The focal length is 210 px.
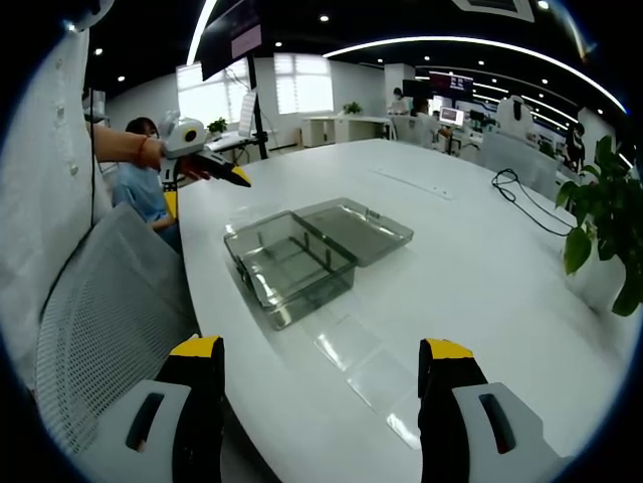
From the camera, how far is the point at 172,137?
0.248 metres

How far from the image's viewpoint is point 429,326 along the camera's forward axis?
0.201m

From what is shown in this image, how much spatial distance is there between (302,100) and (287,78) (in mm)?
716

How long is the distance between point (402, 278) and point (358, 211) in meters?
0.149

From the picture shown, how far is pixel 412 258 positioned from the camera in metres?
0.295

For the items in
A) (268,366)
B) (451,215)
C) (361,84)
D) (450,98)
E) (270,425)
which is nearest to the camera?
(270,425)

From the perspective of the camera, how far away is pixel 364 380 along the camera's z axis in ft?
0.537

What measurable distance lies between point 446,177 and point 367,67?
6.564m

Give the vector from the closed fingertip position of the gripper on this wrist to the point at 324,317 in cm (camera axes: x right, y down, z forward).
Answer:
(-0.2, 1.7, 10.2)

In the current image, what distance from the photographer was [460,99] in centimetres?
168.4

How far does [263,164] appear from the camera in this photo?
79.7cm

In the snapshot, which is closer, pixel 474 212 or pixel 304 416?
pixel 304 416

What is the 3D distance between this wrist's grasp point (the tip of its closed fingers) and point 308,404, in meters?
0.081

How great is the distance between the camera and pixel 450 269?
0.881ft

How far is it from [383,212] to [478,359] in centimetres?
32.0

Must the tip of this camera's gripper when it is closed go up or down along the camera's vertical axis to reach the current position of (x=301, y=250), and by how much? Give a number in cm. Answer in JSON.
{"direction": "up", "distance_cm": 5.6}

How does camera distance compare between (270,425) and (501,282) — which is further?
(501,282)

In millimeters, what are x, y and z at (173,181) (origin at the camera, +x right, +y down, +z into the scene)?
(-231, -100, 261)

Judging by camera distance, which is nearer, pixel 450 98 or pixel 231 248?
pixel 231 248

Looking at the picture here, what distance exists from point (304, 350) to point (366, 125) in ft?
14.164

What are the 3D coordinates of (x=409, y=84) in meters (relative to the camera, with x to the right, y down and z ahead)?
(1.551, -2.881, 2.730)

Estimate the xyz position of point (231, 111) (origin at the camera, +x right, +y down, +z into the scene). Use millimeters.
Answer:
(-2042, -3041, 3779)

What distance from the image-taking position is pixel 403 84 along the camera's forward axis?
283.9 cm

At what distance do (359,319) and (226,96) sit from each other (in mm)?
5253

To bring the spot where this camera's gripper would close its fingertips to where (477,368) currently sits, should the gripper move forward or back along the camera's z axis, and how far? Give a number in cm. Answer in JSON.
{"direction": "back", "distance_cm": 6.1}

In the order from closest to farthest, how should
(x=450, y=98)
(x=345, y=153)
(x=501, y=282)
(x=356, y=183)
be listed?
(x=501, y=282) < (x=356, y=183) < (x=345, y=153) < (x=450, y=98)

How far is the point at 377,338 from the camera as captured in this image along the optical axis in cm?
20.0
